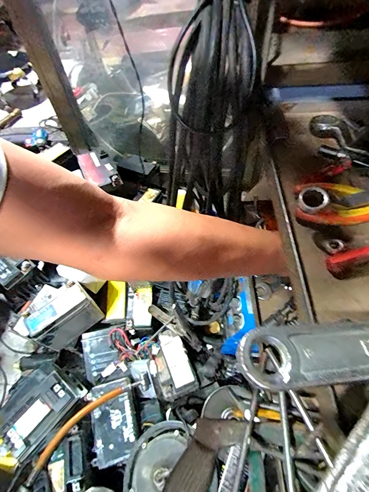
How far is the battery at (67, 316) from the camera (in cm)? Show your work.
Edges: (29, 337), (87, 292)
True size ~ 17.2 cm
Size in pixels = sqrt((87 - 29)**2 + (337 - 292)**2) = 73 px
Focal length ~ 260 px
Distance from the camera = focal length * true size / size in pixels = 260 * 17.2 / 73 = 61.3 cm
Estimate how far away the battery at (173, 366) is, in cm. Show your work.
Edges: (160, 334), (186, 395)
True size ~ 16.1 cm
Size in pixels = sqrt((186 - 160)**2 + (395 - 334)**2) = 66 px
Distance from the camera = focal length * true size / size in pixels = 260 * 16.1 / 66 = 63.4 cm
